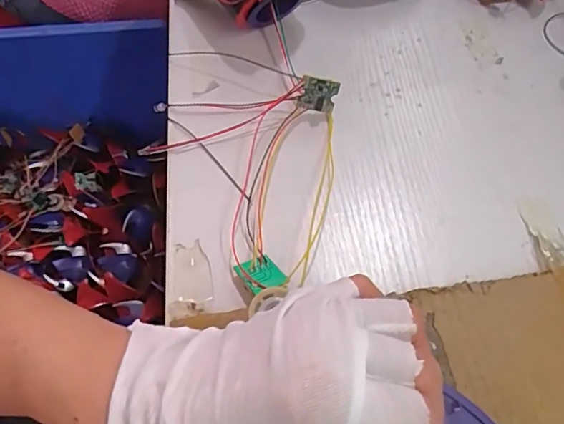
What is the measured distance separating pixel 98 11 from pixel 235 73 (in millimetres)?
467

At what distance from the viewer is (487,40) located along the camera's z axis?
37.5 cm

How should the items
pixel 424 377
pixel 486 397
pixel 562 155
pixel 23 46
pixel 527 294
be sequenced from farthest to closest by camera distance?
pixel 23 46 > pixel 562 155 > pixel 527 294 > pixel 486 397 > pixel 424 377

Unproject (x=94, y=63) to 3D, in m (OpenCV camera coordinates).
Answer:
(-0.242, -0.191, 0.637)

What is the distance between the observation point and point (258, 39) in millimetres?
388

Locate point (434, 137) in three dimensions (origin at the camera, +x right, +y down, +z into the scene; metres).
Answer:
(0.101, -0.049, 0.328)

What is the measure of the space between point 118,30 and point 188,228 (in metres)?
0.41

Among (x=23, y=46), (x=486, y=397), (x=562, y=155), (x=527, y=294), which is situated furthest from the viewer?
(x=23, y=46)

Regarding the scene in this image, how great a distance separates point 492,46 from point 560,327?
21.9 centimetres

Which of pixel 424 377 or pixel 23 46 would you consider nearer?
pixel 424 377

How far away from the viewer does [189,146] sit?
1.072 feet

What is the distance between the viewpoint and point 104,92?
2.195 feet

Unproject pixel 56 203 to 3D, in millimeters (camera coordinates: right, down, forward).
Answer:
(-299, -11, 654)

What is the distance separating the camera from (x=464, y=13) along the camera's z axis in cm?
39.5

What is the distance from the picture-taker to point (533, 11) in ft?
1.28

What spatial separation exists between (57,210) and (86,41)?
0.22 metres

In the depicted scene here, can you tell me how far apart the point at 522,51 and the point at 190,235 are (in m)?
0.28

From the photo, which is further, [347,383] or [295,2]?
[295,2]

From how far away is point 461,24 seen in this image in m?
0.39

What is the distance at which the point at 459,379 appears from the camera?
240mm

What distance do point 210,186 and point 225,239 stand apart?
0.04 metres

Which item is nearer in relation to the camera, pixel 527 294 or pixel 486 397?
pixel 486 397

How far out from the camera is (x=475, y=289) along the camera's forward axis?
0.27 meters
